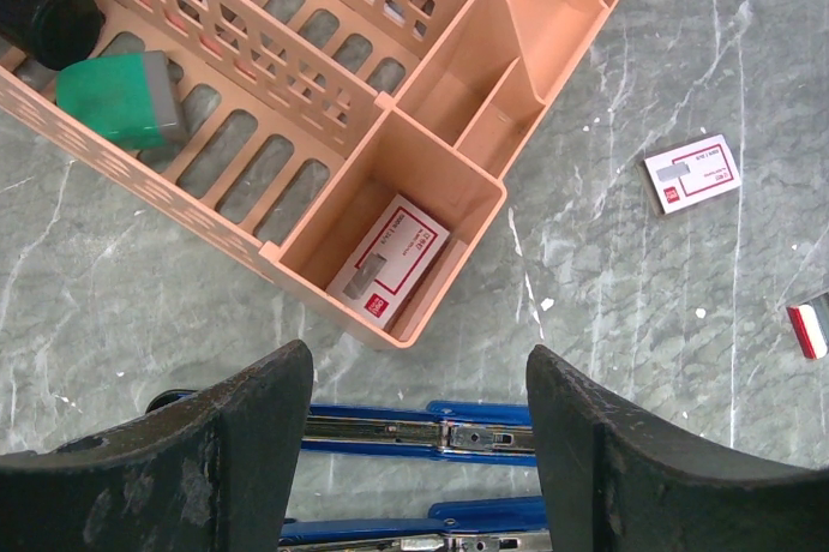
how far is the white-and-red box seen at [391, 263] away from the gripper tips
Approximately 139 millimeters
